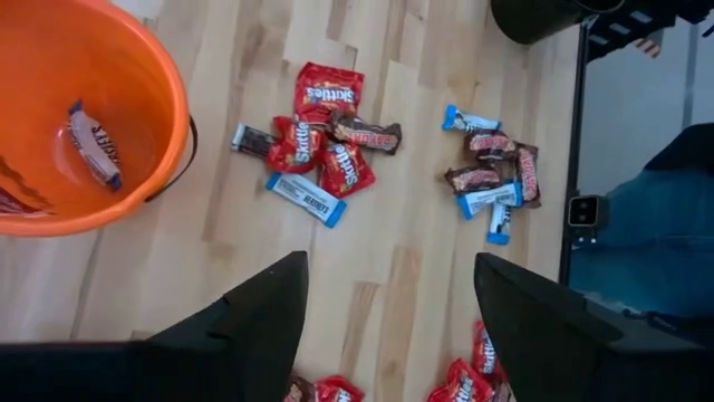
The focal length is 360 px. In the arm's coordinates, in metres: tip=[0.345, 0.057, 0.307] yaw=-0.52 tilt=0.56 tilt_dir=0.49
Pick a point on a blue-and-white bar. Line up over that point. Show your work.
Blue-and-white bar: pixel (95, 140)
Going straight down, the gripper lands at: (283, 253)
Error right in the picture ≈ -0.179 m
Error up in the picture ≈ 0.108 m
Picture right, in the arm's axes = (cos(yaw), sin(yaw)) = (cos(-0.52), sin(-0.52)) = (0.868, -0.497)
Picture up, in the arm's axes = (-sin(yaw), cos(yaw)) = (0.497, 0.868)
Move = error right · picture right + error up · picture up = -0.179 · (0.868, -0.497) + 0.108 · (0.497, 0.868) = (-0.102, 0.183) m
Goal = tip + move = (0.345, 0.057) + (-0.102, 0.183) = (0.243, 0.240) m
Length of the move = √((-0.102)² + 0.183²) = 0.210 m
Lined up before the move (within 0.02 m)? 0.210 ≥ 0.02, so no
